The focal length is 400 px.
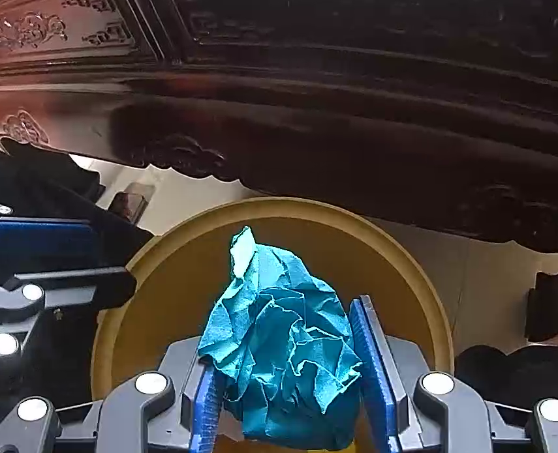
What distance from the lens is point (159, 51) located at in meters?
0.297

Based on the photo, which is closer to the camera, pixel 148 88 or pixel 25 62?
pixel 148 88

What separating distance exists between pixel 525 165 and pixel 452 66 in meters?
0.086

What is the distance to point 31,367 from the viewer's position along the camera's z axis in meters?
0.098

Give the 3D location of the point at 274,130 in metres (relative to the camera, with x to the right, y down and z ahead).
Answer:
(-0.004, -0.074, 0.303)

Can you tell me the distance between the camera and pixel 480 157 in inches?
9.60

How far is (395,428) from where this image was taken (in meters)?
0.068

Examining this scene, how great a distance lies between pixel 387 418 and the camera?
0.071m

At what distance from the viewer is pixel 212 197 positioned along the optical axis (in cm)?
70.3

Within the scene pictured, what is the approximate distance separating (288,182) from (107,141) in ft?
0.701

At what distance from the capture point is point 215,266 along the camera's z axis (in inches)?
15.38

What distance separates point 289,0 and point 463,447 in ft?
0.772

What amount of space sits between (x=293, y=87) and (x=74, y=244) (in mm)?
178

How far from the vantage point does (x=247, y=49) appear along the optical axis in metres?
0.263

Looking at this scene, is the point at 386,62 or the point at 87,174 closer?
the point at 386,62

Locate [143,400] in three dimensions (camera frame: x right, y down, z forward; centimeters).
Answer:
(-2.7, 3.5, 7.2)

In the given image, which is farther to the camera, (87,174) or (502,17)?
(87,174)

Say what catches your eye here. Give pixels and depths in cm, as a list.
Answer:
- carved wooden table (356, 45): 22.5 cm
- crumpled teal paper (284, 352): 9.8 cm
